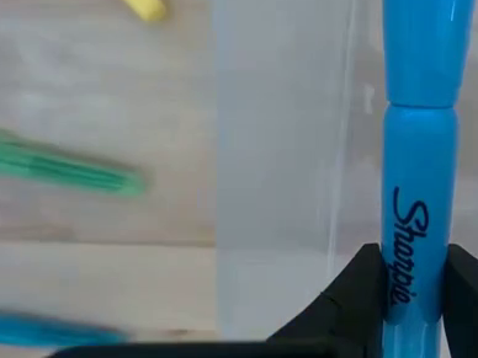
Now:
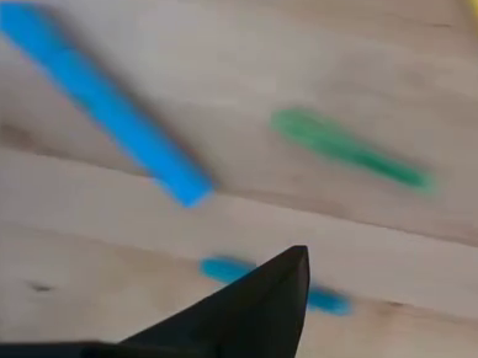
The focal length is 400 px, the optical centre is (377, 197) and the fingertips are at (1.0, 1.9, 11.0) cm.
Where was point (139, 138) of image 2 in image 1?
out of view
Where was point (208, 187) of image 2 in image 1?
out of view
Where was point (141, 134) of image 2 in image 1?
out of view
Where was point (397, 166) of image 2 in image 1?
[90, 172]
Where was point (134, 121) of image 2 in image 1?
out of view
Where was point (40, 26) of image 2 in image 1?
out of view
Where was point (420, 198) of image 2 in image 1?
[135, 205]
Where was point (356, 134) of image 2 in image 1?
[25, 142]
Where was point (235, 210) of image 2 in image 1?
out of view
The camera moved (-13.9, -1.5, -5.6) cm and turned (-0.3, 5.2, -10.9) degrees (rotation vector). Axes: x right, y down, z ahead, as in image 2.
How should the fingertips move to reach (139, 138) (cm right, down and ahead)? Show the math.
Match in image 1: out of view, so can't triangulate
Depth ≈ 19.3 cm
Right of the camera = (x - centre x) × depth / focal length = (139 - 377) × 19.3 / 400 = -11.5 cm
Down from the camera = (y - centre y) × depth / focal length = (138 - 197) × 19.3 / 400 = -2.8 cm
Offset = (right, down, depth) - fingertips = (-11.5, -2.8, 19.3) - (1.0, 1.9, 11.0) = (-12.5, -4.7, 8.3) cm
Between the fingers? no
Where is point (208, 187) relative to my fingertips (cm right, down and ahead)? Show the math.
Match in image 1: out of view, so can't triangulate
Depth ≈ 20.7 cm
Right of the camera = (x - centre x) × depth / focal length = (208 - 377) × 20.7 / 400 = -8.7 cm
Down from the camera = (y - centre y) × depth / focal length = (187 - 197) × 20.7 / 400 = -0.5 cm
Offset = (right, down, depth) - fingertips = (-8.7, -0.5, 20.7) - (1.0, 1.9, 11.0) = (-9.7, -2.4, 9.7) cm
Between the fingers? no
